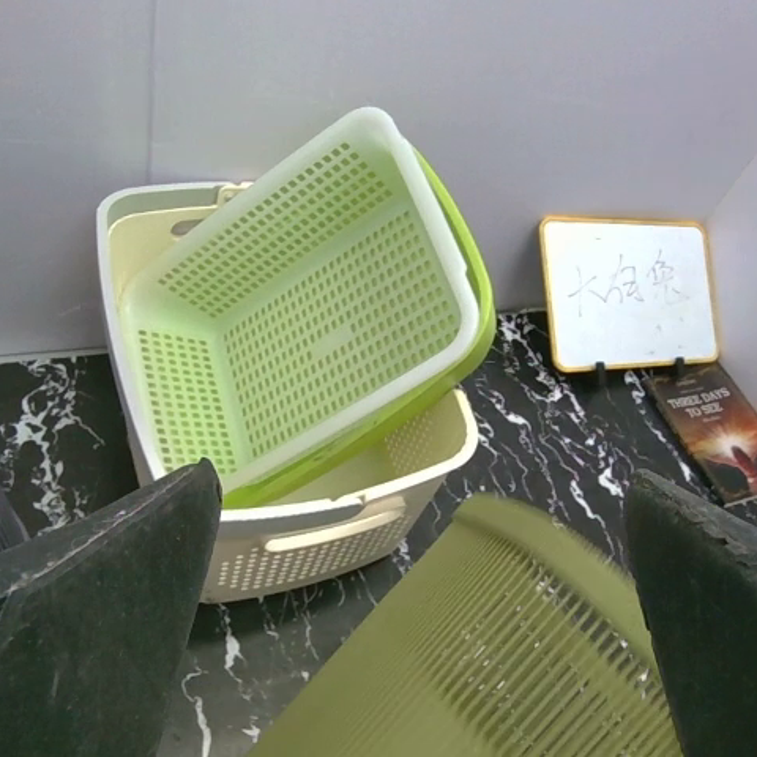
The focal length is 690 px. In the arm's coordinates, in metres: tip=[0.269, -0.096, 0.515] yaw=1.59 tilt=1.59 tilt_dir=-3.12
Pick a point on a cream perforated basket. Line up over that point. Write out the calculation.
Cream perforated basket: pixel (292, 543)
Spot straight below the gripper: below the picture
Error right in the picture ~ 0.012 m
Error up in the picture ~ 0.174 m
Picture right, in the arm's axes = (cos(yaw), sin(yaw)) = (cos(1.59), sin(1.59)) = (-0.019, 1.000)
Picture up, in the arm's axes = (-sin(yaw), cos(yaw)) = (-1.000, -0.019)
Move = error right * picture right + error up * picture up = 0.012 * (-0.019, 1.000) + 0.174 * (-1.000, -0.019) = (-0.174, 0.009) m
Goal = tip + move = (0.269, -0.096) + (-0.174, 0.009) = (0.095, -0.087) m
Length of the move = sqrt((-0.174)**2 + 0.009**2) = 0.174 m
Lined up before the move (within 0.02 m)? 0.174 >= 0.02, so no
